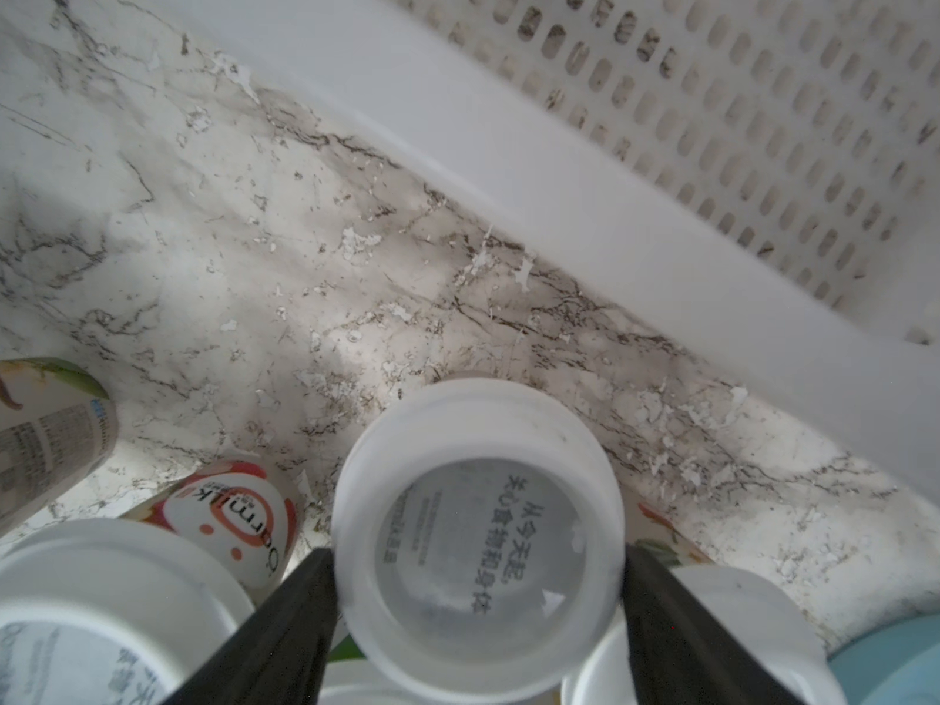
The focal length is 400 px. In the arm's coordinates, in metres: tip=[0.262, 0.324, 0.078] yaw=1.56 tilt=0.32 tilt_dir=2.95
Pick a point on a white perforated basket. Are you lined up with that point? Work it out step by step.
White perforated basket: at (648, 133)
Spot straight below the gripper: (471, 575)
Error right in the picture ≈ 0.067 m
Error up in the picture ≈ 0.115 m
Picture right, in the arm's axes = (cos(yaw), sin(yaw)) = (cos(1.56), sin(1.56)) = (0.011, 1.000)
Picture up, in the arm's axes = (-sin(yaw), cos(yaw)) = (-1.000, 0.011)
Move = error right × picture right + error up × picture up = 0.067 × (0.011, 1.000) + 0.115 × (-1.000, 0.011) = (-0.114, 0.068) m
Goal = tip + move = (0.262, 0.324) + (-0.114, 0.068) = (0.148, 0.392) m
Distance to move = √((-0.114)² + 0.068²) = 0.133 m
Lined up (within 0.02 m)? 0.133 ≥ 0.02, so no
